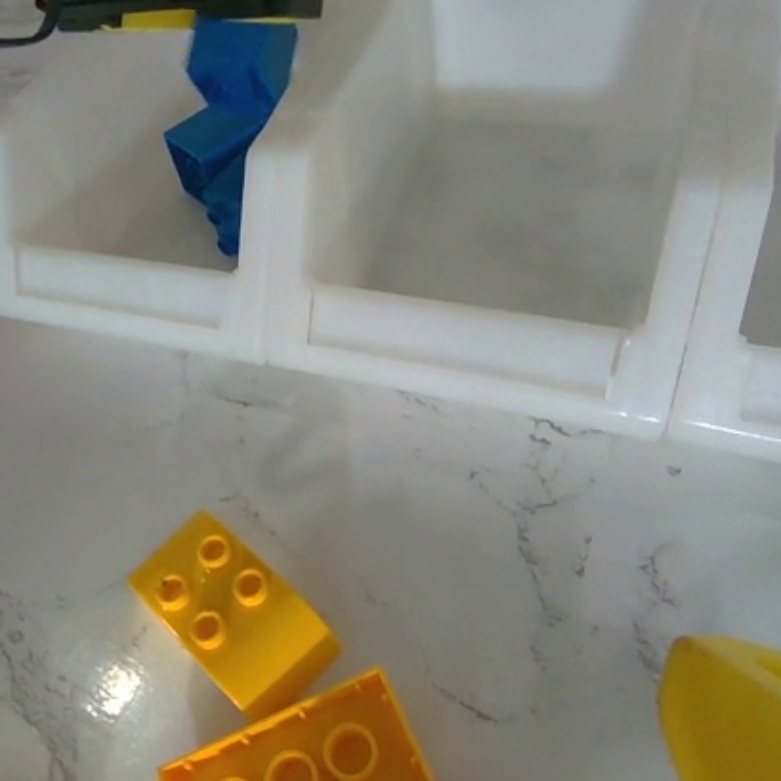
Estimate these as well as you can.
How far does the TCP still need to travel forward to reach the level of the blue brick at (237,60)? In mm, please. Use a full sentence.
Looking down the gripper's axis, the fingertips are behind the blue brick at (237,60) by 262 millimetres.

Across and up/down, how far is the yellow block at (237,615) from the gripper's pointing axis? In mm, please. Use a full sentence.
Aligning the claw with the yellow block at (237,615) in the gripper's own frame takes 15 millimetres to the left and 72 millimetres down.

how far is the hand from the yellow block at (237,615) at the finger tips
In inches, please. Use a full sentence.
The yellow block at (237,615) lies roughly 4.6 inches from the fingertips.

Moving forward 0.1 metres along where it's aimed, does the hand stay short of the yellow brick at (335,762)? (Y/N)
N

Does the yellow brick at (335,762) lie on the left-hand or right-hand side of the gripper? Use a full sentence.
For alignment with the yellow brick at (335,762), the direction of travel is right.

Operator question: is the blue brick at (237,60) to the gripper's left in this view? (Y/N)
Y

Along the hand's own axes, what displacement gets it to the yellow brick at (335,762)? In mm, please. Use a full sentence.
Using the gripper's own axes, the move from the fingertips to the yellow brick at (335,762) is 11 millimetres to the right, 92 millimetres down and 60 millimetres forward.

